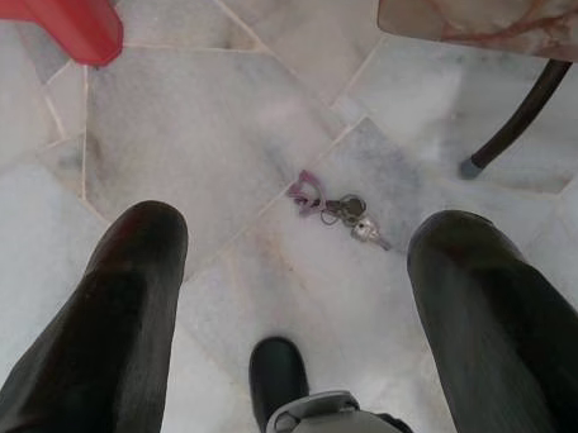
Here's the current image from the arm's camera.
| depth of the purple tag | 0.675 m |
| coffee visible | no |
